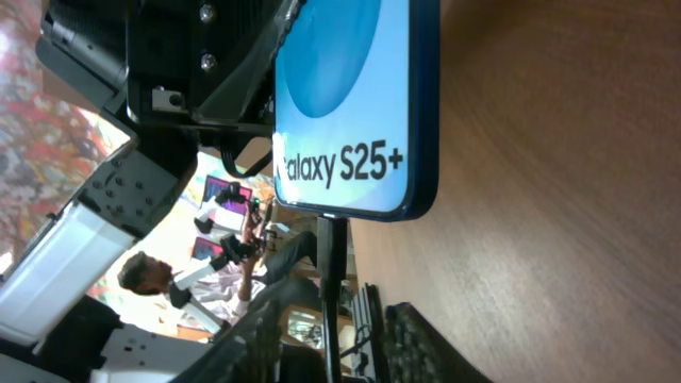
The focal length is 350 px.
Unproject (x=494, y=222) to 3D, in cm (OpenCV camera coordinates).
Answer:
(17.8, 3.6, 39.0)

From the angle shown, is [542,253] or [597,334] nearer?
[597,334]

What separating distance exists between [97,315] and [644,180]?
0.531m

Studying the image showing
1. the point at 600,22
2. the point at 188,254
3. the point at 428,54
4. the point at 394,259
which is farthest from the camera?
the point at 188,254

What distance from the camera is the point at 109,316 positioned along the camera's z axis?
387 millimetres

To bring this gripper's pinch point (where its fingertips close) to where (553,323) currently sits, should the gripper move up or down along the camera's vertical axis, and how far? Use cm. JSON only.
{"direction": "down", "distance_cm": 7.7}

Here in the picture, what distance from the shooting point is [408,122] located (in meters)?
0.068

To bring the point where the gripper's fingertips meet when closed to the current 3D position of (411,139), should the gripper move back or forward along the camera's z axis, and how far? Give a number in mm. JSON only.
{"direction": "back", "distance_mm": 27}

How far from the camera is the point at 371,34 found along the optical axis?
3.00 inches

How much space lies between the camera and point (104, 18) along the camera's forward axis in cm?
20.8

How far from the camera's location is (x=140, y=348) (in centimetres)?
38.0

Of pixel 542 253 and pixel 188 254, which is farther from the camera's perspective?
pixel 188 254

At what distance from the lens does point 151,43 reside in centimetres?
15.7

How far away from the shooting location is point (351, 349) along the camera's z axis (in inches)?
21.70

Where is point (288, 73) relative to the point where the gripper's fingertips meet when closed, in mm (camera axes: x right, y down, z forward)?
(-16, -73, 19)

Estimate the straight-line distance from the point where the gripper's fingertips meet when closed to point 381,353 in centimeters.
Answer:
46.3

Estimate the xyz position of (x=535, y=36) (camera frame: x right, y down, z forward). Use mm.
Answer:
(243, -189, 420)

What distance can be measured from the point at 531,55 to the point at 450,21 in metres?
0.297

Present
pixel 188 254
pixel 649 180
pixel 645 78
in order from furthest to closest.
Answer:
pixel 188 254
pixel 645 78
pixel 649 180

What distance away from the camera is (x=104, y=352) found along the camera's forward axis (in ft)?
1.184

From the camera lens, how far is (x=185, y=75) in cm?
16.3

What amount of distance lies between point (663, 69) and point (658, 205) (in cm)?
11.2

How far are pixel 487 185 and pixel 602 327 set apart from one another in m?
0.199

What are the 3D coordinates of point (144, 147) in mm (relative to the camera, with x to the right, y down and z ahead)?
(-136, -31, 243)

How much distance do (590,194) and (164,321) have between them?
11.160ft

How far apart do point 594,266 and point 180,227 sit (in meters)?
2.924
